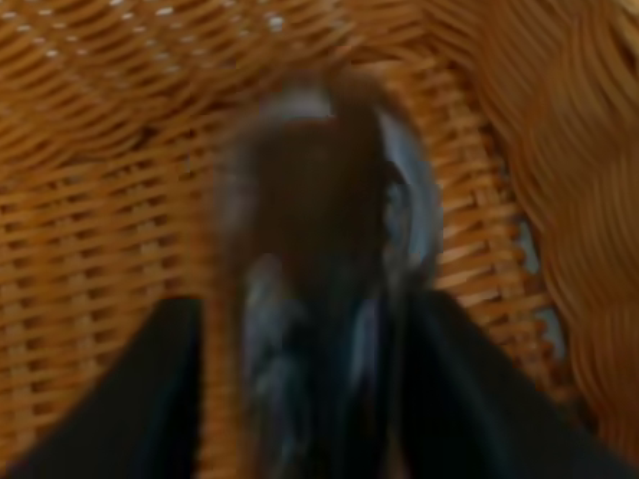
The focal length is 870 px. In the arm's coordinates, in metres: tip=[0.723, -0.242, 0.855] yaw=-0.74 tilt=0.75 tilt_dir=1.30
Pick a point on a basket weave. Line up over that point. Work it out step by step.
Basket weave: at (39, 81)
Spot straight below the gripper: (440, 362)
Error right in the image ≈ -0.087 m
Error up in the image ≈ 0.067 m
Image right, in the arm's axes = (cos(yaw), sin(yaw)) = (cos(-0.74), sin(-0.74)) = (0.738, -0.674)
Image up, in the arm's axes = (-sin(yaw), cos(yaw)) = (0.674, 0.738)
Move = error right * image right + error up * image up = -0.087 * (0.738, -0.674) + 0.067 * (0.674, 0.738) = (-0.019, 0.108) m
Target = tip + move = (0.723, -0.242) + (-0.019, 0.108) = (0.704, -0.134) m
Length of the move = sqrt((-0.019)^2 + 0.108^2) = 0.110 m
Lined up before the move (within 0.02 m)? 0.110 >= 0.02, so no
